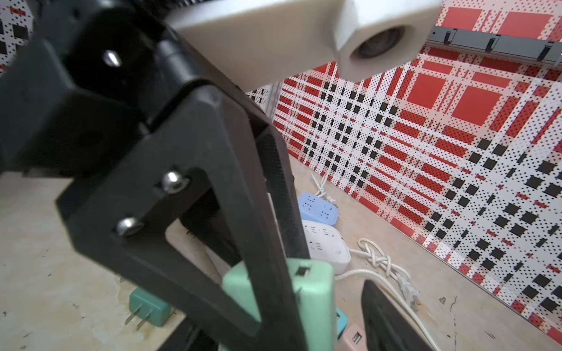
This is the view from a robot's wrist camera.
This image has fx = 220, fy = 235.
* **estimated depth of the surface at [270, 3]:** 7 cm
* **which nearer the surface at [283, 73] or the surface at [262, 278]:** The surface at [262, 278]
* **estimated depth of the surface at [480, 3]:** 46 cm
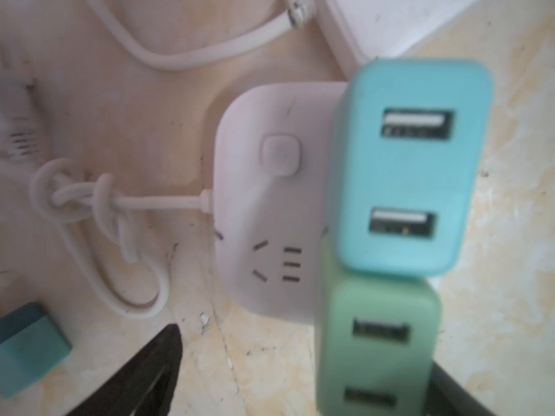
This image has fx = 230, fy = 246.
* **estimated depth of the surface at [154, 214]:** 14 cm
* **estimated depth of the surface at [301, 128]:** 9 cm
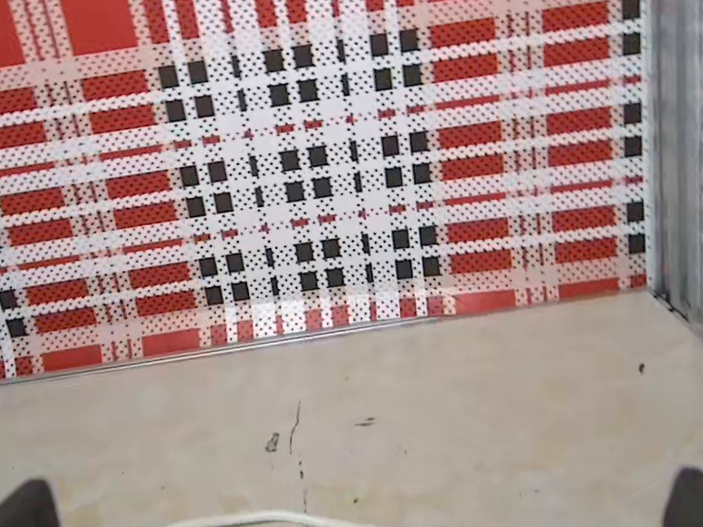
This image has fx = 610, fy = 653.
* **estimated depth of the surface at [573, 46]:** 60 cm
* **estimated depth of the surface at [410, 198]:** 67 cm
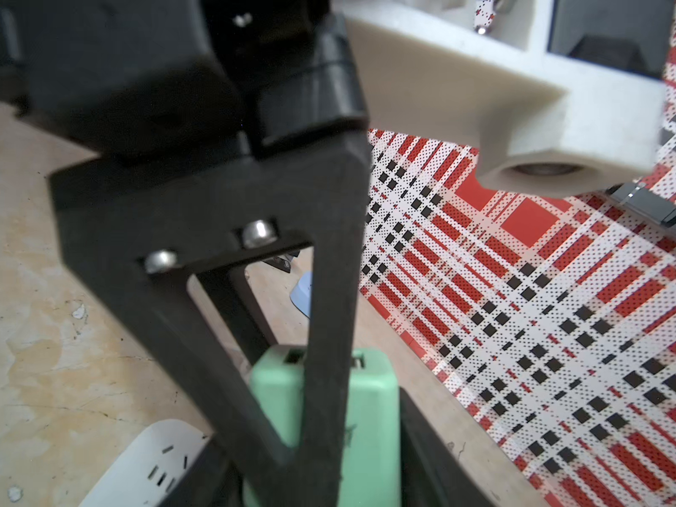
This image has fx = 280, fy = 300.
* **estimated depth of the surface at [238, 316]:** 10 cm
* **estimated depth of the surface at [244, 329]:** 10 cm
